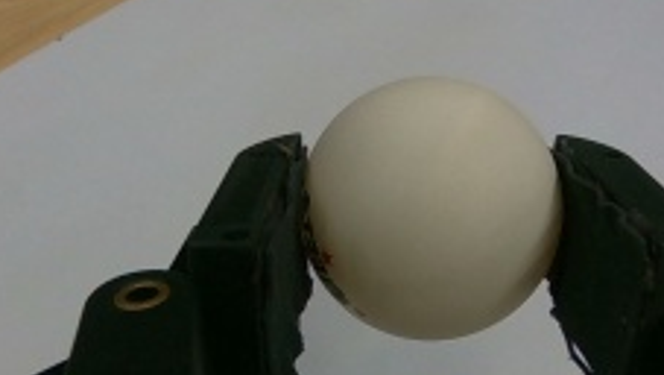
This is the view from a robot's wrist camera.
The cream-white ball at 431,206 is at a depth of 8.8 centimeters.
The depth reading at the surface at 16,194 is 27.3 centimeters.
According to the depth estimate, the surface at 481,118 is 9.2 centimeters from the camera.
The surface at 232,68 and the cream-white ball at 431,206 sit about 24.3 centimeters from each other.
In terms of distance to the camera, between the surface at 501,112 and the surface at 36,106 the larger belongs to the surface at 36,106.
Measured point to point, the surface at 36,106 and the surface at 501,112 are 26.6 centimeters apart.
